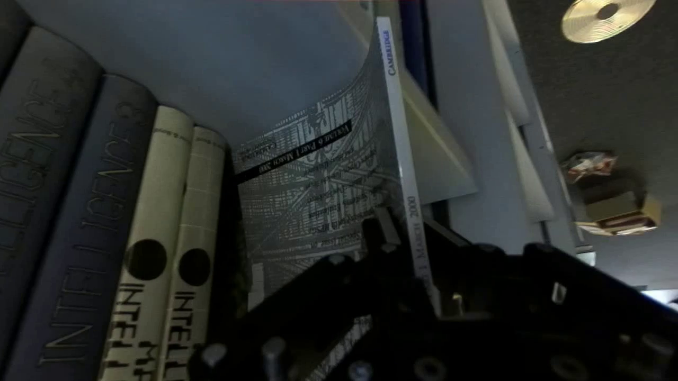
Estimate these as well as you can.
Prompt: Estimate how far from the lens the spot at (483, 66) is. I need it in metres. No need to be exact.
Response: About 0.39m.

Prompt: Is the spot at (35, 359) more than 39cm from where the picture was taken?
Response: No.

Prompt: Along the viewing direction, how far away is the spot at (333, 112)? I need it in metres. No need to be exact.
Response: Approximately 0.23m.

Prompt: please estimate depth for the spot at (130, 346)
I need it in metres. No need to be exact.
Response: 0.19m, roughly.

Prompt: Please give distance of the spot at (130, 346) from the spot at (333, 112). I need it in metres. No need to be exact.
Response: About 0.17m, straight-line.

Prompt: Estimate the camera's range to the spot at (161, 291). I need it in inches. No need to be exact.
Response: 8in from the camera.

